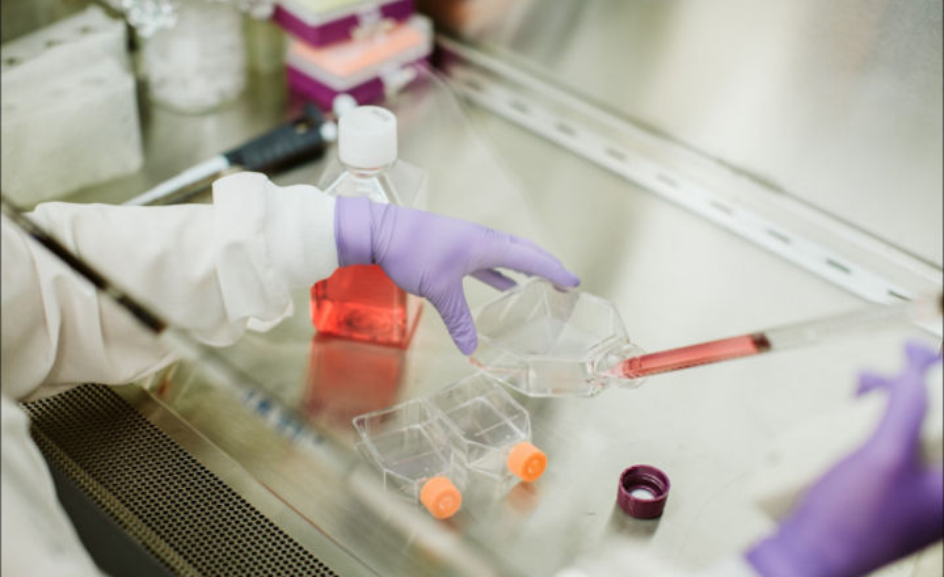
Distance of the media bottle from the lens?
about 0.984 meters
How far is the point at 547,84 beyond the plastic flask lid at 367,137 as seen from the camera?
about 0.310 meters
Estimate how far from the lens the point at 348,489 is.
about 0.907 meters
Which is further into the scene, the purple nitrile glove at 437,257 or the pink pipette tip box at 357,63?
the pink pipette tip box
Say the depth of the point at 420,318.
about 1.032 meters
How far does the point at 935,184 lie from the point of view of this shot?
about 1.032 meters
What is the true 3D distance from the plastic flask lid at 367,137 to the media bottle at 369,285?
about 0.117 meters
